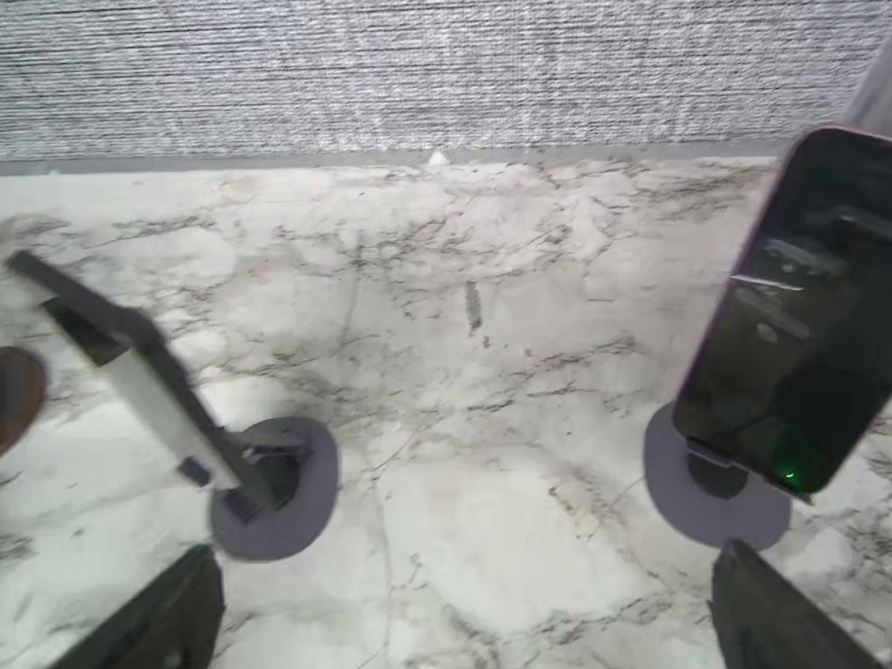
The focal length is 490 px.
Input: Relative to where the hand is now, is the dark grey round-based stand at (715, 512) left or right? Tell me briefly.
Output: Easy: right.
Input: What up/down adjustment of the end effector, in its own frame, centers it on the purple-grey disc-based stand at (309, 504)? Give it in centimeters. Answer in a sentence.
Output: You'd move 15.2 cm down.
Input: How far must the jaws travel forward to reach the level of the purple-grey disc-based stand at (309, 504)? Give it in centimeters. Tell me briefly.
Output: The purple-grey disc-based stand at (309, 504): 15.1 cm.
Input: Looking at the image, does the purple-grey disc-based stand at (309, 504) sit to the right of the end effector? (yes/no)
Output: No.
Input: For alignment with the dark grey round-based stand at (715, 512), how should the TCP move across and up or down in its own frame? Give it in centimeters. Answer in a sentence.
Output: The gripper should go 15.0 cm right and 14.1 cm down.
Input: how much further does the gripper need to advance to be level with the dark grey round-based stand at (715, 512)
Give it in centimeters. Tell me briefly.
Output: Estimated 13.3 cm.
